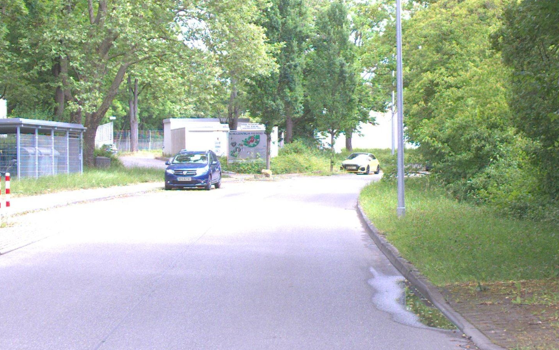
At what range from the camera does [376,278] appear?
55.3ft

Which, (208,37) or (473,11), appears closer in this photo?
(473,11)

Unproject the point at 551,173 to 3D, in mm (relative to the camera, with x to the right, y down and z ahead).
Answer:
(5473, -36, 26738)

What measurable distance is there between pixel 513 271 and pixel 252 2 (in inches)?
1976

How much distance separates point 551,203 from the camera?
1047 inches

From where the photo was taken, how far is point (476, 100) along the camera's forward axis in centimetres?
3266

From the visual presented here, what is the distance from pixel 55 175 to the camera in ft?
159

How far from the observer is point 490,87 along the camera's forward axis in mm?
31967

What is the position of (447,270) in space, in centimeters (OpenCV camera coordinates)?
(204, 115, 1609)

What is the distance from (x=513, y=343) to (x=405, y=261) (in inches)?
305

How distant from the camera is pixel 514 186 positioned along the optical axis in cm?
2880

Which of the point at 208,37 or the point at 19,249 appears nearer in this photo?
the point at 19,249

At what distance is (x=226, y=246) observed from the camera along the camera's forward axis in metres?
21.7

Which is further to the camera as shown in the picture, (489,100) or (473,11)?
(473,11)

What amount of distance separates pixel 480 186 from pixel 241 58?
34458 mm

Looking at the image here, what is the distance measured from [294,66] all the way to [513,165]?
38.9 m

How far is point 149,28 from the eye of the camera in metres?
60.2

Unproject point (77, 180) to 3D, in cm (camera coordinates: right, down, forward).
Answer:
(-724, 18, 4770)

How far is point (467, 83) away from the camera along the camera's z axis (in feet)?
106

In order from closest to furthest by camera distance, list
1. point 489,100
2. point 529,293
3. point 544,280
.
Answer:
1. point 529,293
2. point 544,280
3. point 489,100

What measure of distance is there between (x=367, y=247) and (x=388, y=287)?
6578mm

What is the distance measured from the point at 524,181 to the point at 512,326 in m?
16.4

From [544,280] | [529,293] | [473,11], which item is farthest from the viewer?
[473,11]
